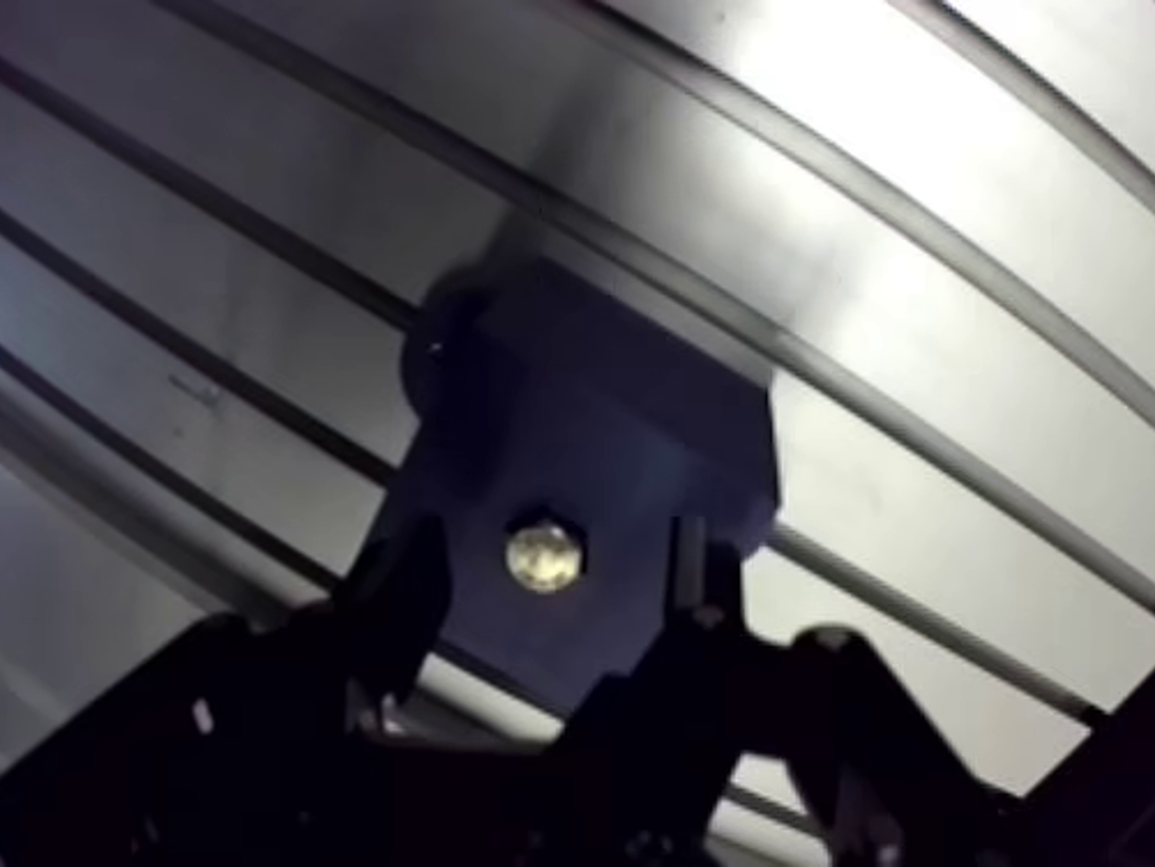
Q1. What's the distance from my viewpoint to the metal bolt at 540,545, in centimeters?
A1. Depth: 19 cm.

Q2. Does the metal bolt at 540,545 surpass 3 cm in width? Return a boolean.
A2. False

